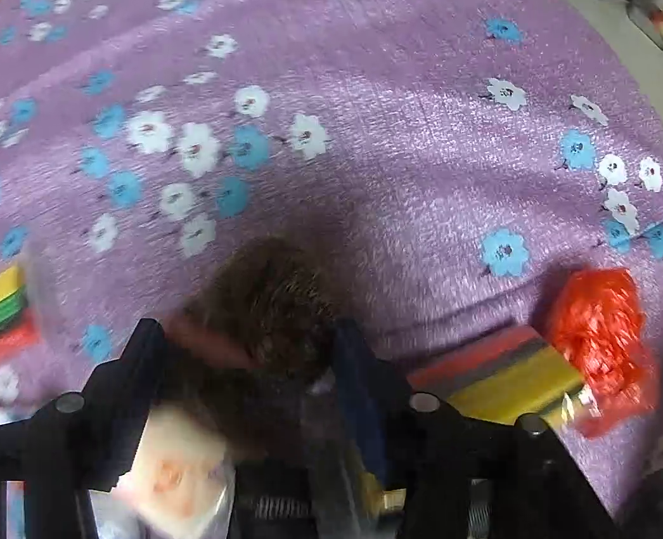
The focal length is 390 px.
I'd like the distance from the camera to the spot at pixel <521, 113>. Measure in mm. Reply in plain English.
It's roughly 172 mm from the lens.
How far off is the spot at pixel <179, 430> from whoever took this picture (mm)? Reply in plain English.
130 mm.
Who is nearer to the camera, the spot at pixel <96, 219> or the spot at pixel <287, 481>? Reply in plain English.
Should be the spot at pixel <287, 481>.
